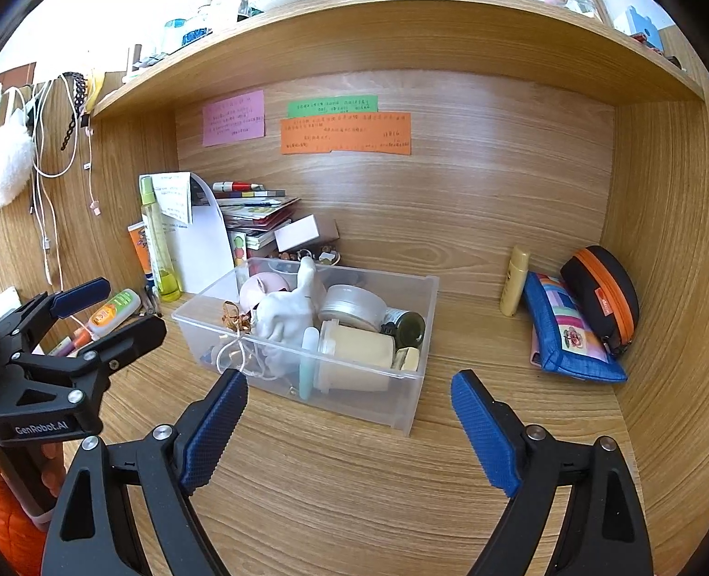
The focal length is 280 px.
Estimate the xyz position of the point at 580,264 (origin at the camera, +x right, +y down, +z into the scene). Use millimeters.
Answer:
(292, -33, 282)

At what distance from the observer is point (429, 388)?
27.4 cm

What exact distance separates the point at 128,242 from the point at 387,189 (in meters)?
0.47

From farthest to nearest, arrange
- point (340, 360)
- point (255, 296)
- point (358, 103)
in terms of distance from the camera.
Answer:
point (358, 103), point (255, 296), point (340, 360)

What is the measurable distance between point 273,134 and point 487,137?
0.33m

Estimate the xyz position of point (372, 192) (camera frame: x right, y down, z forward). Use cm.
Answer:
(2.8, -14.5, 41.7)

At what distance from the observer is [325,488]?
0.18 meters

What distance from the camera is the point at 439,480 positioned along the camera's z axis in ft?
0.59

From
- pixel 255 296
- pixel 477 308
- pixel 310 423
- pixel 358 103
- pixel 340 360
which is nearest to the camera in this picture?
pixel 340 360

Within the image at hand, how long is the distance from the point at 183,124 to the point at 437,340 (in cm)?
61.6

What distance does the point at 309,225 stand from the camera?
1.288ft

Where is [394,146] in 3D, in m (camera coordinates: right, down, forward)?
(0.059, -0.204, 0.374)

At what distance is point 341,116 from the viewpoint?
371mm

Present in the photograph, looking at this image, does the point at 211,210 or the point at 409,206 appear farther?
the point at 409,206

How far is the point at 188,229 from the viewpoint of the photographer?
15.58 inches

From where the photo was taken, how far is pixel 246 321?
231 mm

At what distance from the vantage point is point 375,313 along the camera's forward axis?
0.872 ft

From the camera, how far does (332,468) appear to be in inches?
7.71

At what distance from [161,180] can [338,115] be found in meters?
0.28

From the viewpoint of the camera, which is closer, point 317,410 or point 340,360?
point 340,360

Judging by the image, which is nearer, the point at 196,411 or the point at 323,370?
the point at 196,411

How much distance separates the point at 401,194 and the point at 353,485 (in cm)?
37.3
